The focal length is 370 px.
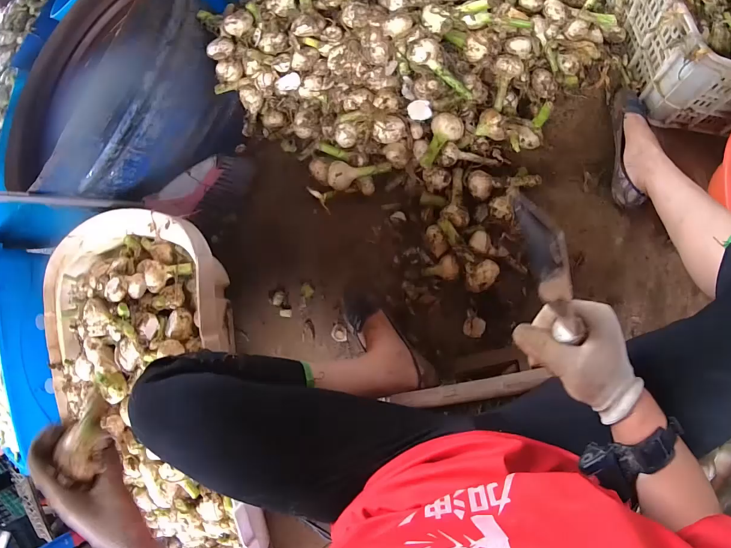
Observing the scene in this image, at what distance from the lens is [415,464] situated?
330mm

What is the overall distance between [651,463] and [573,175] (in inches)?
21.42

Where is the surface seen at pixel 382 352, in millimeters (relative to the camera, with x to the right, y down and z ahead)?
(26, 124, 575)

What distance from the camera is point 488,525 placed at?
20.2cm

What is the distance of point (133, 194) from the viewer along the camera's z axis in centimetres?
63.2

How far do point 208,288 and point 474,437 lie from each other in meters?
0.410

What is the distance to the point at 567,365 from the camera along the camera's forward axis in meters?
0.251

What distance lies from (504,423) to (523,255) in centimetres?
31.8

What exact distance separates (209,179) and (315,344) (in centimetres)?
42.0

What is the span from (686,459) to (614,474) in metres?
0.075

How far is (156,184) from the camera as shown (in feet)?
2.135

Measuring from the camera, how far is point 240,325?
31.72 inches

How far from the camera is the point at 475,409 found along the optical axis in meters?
0.485

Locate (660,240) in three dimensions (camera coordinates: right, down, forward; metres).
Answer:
(0.564, -0.081, 0.540)

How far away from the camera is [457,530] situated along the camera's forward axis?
205 mm

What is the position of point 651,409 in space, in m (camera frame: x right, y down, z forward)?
(0.243, 0.110, 0.228)

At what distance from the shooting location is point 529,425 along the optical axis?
1.375 feet
